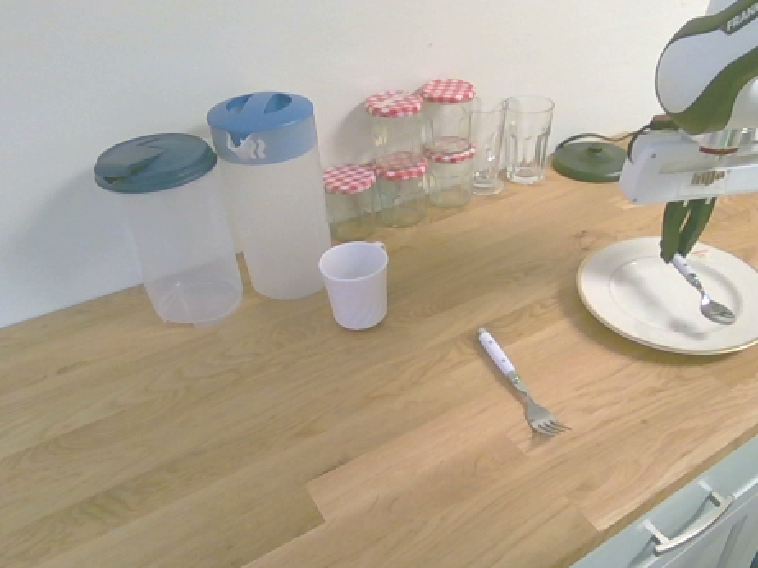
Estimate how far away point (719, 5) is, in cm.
62.3
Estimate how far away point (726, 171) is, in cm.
73.9
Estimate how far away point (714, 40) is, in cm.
52.2
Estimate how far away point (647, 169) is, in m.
0.709
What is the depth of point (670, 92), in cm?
56.8
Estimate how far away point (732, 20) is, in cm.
50.4
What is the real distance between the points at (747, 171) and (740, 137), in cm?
7.9
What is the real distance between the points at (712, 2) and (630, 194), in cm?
20.5
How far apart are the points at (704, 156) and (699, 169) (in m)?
0.022
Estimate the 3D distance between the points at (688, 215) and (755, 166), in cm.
9.1
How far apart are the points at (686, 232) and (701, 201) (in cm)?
4.8
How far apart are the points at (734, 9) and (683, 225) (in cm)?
31.8
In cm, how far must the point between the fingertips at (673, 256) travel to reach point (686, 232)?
4.0
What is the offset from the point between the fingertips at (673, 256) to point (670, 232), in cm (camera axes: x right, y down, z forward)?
-1.6, -2.8, -3.4
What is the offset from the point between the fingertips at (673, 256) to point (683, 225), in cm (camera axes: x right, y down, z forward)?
-0.3, -3.5, -4.4
